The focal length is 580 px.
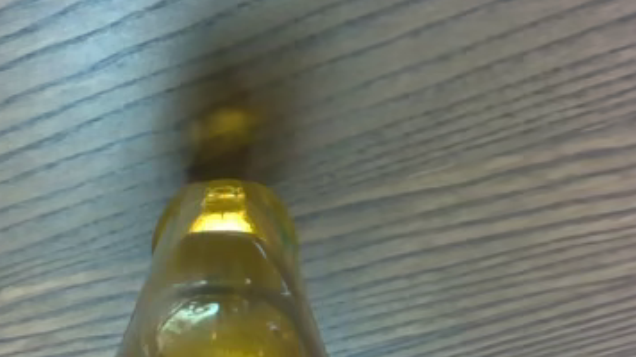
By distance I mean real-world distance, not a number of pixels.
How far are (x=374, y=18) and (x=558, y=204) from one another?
109 mm

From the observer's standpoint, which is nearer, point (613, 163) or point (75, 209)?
point (75, 209)

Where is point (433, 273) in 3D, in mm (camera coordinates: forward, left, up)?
(251, -48, -41)

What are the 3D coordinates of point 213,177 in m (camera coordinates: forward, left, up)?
(0.223, 0.041, 0.000)

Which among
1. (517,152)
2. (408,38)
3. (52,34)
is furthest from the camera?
(517,152)

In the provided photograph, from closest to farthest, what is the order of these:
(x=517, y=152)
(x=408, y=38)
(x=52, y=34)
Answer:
(x=52, y=34) → (x=408, y=38) → (x=517, y=152)

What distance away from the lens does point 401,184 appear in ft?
0.781

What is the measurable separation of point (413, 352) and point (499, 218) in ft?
0.227

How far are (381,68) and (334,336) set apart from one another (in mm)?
114

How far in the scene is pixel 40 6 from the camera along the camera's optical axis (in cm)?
19.6

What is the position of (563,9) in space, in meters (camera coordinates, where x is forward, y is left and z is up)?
(0.230, -0.088, 0.061)

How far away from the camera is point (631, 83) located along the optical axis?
0.243m

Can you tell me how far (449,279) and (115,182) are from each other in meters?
0.144

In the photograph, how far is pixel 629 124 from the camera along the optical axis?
0.247 m

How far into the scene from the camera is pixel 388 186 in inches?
9.35

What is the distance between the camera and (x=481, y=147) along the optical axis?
0.239 metres

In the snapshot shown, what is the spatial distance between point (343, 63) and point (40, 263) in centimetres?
14.3

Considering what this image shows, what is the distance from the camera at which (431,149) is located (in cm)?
23.6

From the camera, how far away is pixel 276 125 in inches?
8.77

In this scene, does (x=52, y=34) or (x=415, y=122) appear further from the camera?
(x=415, y=122)

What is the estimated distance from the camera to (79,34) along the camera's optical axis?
201mm

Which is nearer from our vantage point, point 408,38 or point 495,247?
point 408,38

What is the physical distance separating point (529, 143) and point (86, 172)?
173 mm
